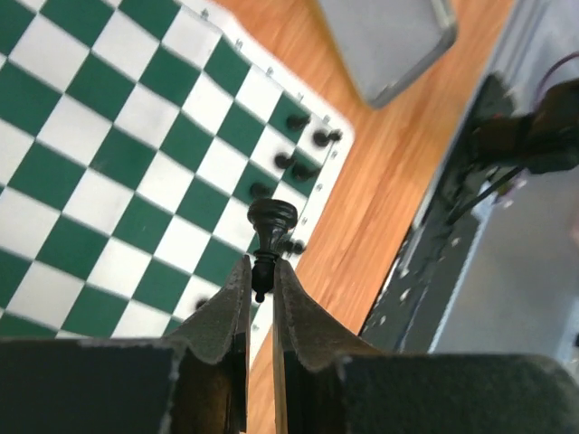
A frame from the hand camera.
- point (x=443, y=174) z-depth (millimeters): 500
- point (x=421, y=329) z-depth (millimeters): 492
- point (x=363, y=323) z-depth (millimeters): 438
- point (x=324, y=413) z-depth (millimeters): 37
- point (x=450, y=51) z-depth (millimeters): 495
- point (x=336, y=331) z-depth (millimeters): 82
